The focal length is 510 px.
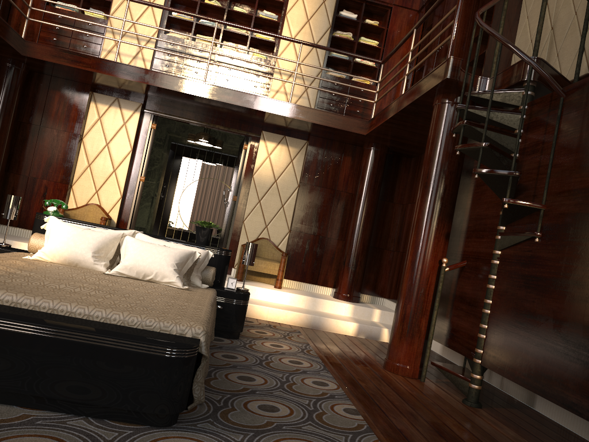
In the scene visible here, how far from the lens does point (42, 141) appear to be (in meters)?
6.00

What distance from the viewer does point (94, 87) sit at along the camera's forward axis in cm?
617

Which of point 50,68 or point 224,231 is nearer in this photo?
point 50,68

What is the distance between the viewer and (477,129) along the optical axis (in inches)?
133

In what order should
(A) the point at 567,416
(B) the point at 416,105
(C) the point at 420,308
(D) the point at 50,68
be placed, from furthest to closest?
(D) the point at 50,68, (B) the point at 416,105, (C) the point at 420,308, (A) the point at 567,416

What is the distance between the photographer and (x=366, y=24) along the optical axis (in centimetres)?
680

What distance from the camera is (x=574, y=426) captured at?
3222mm

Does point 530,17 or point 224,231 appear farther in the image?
point 224,231

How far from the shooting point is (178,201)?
8.16 meters

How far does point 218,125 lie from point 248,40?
3.85ft

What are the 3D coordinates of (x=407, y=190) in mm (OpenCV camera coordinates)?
(1435, -383, 6477)

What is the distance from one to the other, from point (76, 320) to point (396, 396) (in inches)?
80.0

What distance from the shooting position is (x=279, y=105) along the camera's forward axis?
18.8 feet

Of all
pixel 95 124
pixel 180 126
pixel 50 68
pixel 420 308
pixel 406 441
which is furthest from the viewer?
pixel 180 126

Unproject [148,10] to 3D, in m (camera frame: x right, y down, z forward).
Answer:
(-1.80, -2.59, 6.28)

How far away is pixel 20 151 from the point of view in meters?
5.97

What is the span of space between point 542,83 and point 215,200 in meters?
5.65

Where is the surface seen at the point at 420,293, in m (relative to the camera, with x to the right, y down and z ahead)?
(0.96, 0.55, 3.89)

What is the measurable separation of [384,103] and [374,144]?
0.87 metres

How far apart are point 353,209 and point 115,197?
9.45 ft

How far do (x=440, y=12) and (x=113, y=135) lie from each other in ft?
13.7

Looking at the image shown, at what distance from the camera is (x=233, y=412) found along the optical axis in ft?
7.62
